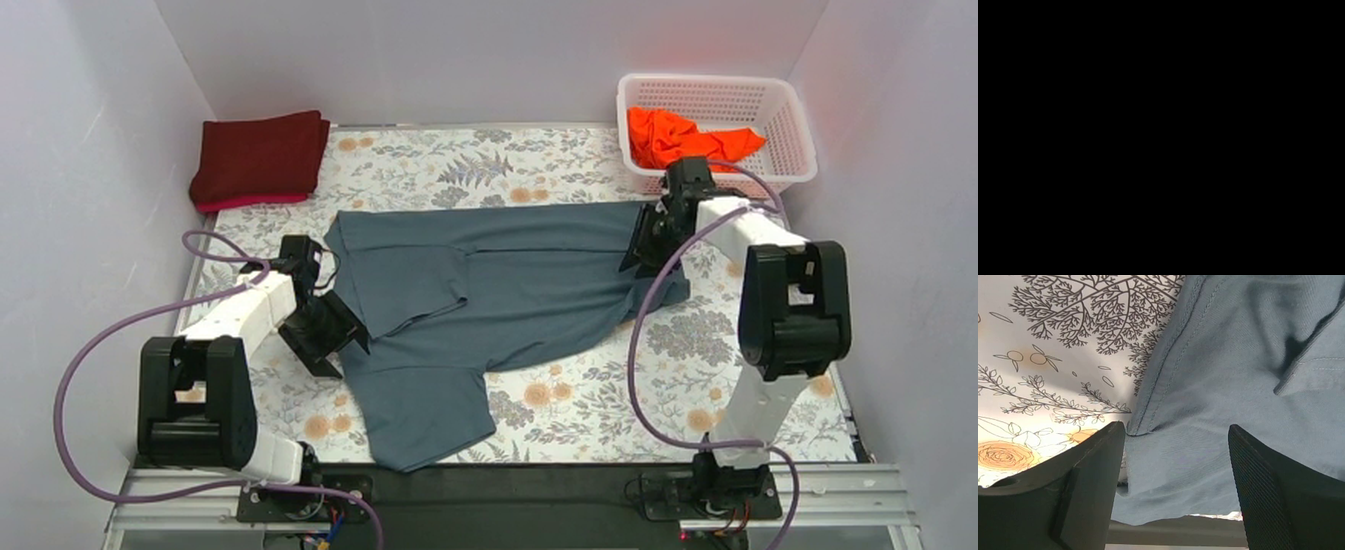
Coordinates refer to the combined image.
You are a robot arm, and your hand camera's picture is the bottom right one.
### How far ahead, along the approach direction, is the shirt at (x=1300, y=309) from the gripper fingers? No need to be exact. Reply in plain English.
1 cm more.

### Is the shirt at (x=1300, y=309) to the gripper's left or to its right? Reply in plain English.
Right, judging by the image.

